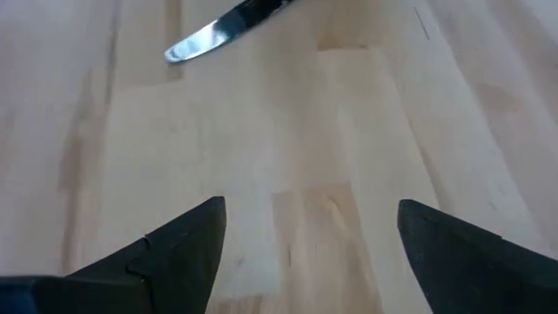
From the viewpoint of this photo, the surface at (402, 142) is eighteen centimetres away.
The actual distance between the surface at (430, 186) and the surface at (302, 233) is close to seven centimetres.
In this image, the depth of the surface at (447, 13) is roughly twenty-two centimetres.
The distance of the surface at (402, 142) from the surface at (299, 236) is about eight centimetres.
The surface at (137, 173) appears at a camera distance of seventeen centimetres.
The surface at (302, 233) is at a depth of sixteen centimetres.
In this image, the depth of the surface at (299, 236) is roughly sixteen centimetres.
